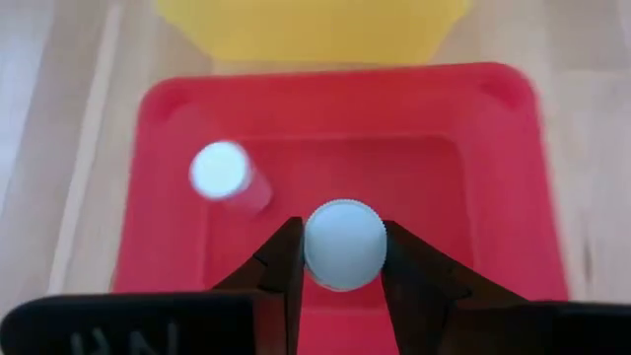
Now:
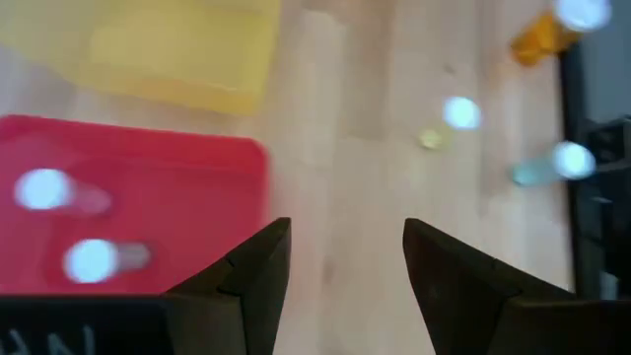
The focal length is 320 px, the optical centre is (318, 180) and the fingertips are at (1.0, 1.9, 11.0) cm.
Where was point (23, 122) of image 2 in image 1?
[182, 88]
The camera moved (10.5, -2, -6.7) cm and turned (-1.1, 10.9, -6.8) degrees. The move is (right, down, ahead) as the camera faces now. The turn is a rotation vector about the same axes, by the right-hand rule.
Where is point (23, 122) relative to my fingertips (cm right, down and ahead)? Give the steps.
Match in image 1: (182, 88)
Lens distortion: small
With the camera's turn undone = (182, 88) rotated by (1.1, -10.9, 6.8) degrees = (116, 50)
Shift in x = 116 - 23 = 93 px
Pixels from centre = 116 - 318 = -202 px
Depth = (focal length · move right - pixels from centre · move ahead) / shift = (320 · 10.5 - (-202) · (-6.7)) / 93 = (3360 - 1353.4) / 93 = 2006.6 / 93 = 21.6 cm
Right of the camera ≈ -20.2 cm
Down from the camera ≈ -4.0 cm
Offset = (right, down, depth) - fingertips = (-20.2, -4.0, 21.6) - (1.0, 1.9, 11.0) = (-21.2, -5.9, 10.6) cm
Would the fingertips close on that exact spot? no
